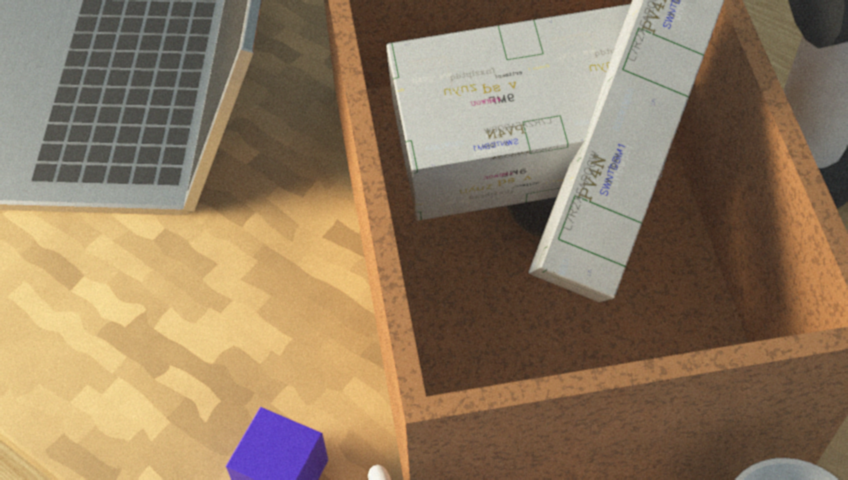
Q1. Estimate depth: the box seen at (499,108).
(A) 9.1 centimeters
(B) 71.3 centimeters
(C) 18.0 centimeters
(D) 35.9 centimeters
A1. (B) 71.3 centimeters

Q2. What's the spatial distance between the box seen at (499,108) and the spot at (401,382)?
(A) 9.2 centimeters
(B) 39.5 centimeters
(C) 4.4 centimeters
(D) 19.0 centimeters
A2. (D) 19.0 centimeters

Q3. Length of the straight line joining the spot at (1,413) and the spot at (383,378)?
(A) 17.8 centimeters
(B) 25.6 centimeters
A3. (B) 25.6 centimeters

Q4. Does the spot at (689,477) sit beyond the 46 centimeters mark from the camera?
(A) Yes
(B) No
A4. (A) Yes

